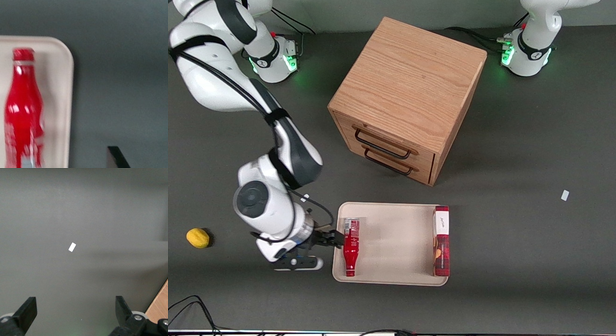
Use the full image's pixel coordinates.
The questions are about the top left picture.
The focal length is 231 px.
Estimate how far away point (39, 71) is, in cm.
33.4
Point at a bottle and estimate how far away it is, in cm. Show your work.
Position in the image: (24, 125)
Edges: (4, 122), (42, 122)
Size in the image = 42 − 4 = 38 px
Physical size ≈ 4.8 cm
Distance = focal length × physical size / size in the image = 231 × 4.8 / 38 = 29.2 cm
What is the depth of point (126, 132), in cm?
31.7
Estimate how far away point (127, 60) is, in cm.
31.8
